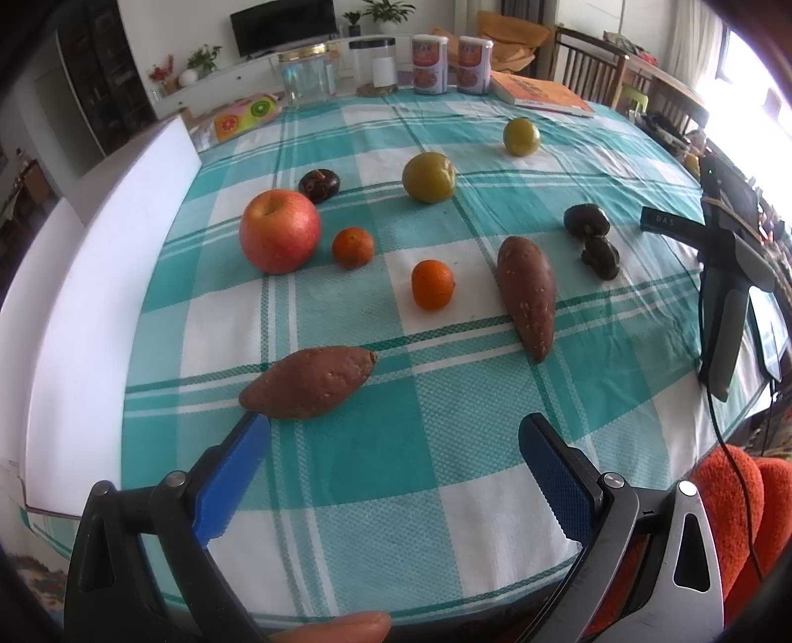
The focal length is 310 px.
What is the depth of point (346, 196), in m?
0.28
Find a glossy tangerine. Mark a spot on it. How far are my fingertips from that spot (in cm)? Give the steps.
Where the fingertips would meet: pixel (391, 406), depth ≈ 13.1 cm
Glossy tangerine: pixel (431, 285), depth ≈ 18.6 cm
Ahead = object depth − fingertip depth = 18.6 − 13.1 = 5.5 cm
Right of the fingertips ≈ 2.5 cm
Down from the fingertips ≈ -6.1 cm
Distance = √(ahead² + right² + down²) = √(5.5² + 2.5² + (-6.1)²) = 8.6 cm
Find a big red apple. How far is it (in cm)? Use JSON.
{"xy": [279, 230], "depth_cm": 19.2}
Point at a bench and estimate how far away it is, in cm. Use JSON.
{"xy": [375, 465], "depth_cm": 16.0}
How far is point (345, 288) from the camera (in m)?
0.22
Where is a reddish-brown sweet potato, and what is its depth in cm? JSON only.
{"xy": [309, 382], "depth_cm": 15.0}
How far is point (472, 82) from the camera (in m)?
0.41
